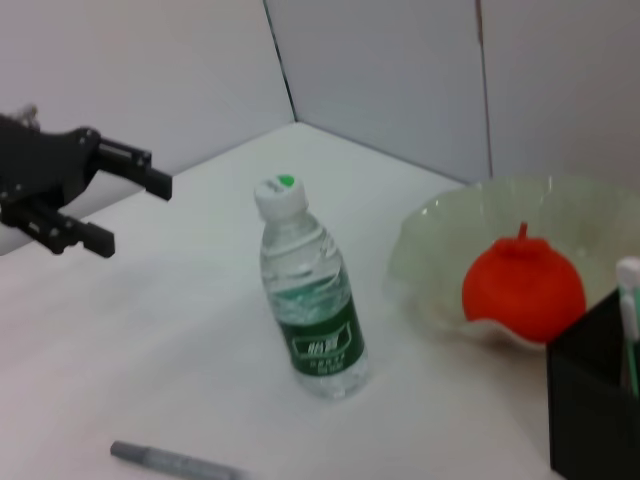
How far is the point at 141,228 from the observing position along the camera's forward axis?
2.513 feet

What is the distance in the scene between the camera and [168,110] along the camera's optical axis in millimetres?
844

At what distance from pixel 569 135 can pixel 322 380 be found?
30.3cm

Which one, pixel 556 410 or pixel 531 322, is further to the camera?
pixel 531 322

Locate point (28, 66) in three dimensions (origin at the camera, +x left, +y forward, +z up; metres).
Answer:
(0.358, 0.735, 0.211)

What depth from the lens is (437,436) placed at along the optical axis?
416 mm

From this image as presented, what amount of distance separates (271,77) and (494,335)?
1.943ft

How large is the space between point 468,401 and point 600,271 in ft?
0.552

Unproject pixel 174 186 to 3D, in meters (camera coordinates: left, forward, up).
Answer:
(0.211, 0.844, 0.077)

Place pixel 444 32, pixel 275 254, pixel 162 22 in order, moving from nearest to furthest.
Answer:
pixel 275 254 < pixel 444 32 < pixel 162 22

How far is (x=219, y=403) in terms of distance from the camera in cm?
48.6

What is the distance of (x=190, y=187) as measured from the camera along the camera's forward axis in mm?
836

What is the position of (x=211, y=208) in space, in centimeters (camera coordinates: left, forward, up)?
(14.6, 77.0, 4.2)

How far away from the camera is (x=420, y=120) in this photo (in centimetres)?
69.5

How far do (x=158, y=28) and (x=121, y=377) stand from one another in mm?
473

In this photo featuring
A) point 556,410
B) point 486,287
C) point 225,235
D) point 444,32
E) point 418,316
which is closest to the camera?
point 556,410

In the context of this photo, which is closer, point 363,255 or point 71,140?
point 71,140

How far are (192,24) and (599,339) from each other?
26.31 inches

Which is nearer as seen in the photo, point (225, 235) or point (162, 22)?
point (225, 235)

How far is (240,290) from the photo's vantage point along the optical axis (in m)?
0.608

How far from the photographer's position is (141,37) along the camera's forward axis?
0.788 metres

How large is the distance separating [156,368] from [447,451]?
0.877ft

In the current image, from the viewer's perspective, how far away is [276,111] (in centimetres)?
93.0
